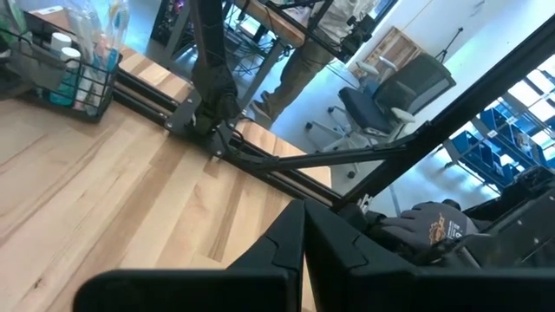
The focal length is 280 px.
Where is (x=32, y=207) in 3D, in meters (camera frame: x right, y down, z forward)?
(-0.304, 0.060, 0.342)

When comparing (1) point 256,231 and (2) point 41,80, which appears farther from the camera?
(1) point 256,231

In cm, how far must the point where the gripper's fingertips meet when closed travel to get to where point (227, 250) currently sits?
37.8

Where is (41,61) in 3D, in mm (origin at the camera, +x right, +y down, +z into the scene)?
(-326, -132, 380)

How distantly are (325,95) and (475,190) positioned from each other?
2946 millimetres

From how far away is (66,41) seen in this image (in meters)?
0.40

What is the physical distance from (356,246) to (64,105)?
523 millimetres

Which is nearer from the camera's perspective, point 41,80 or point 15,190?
point 15,190

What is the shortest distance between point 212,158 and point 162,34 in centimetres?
209.4

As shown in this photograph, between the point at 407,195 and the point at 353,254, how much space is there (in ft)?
10.59

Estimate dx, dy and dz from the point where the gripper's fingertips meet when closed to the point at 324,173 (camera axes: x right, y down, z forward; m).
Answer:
(0.113, 0.022, 0.651)

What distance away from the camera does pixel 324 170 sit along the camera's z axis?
77.3 centimetres

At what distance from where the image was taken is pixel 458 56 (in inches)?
149.89

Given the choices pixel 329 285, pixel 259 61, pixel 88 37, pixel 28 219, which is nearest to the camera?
pixel 329 285

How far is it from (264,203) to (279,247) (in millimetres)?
506

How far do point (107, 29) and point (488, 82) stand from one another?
577mm

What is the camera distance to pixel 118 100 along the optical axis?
0.53m

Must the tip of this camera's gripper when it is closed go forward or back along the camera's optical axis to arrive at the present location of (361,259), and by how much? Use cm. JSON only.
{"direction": "back", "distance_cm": 4.8}

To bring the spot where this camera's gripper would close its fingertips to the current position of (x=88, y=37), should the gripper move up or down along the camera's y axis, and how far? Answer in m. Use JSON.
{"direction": "up", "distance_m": 0.185}

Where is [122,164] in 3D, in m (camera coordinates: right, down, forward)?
(-0.252, 0.009, 0.449)

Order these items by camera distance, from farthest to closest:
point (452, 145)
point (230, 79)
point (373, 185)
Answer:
point (452, 145) > point (373, 185) > point (230, 79)

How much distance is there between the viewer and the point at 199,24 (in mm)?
391

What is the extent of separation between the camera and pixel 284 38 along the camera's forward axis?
1.62 meters

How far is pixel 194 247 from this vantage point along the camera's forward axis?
42.5 centimetres

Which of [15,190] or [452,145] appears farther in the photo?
[452,145]

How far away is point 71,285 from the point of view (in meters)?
0.31

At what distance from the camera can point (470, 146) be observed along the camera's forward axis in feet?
13.32
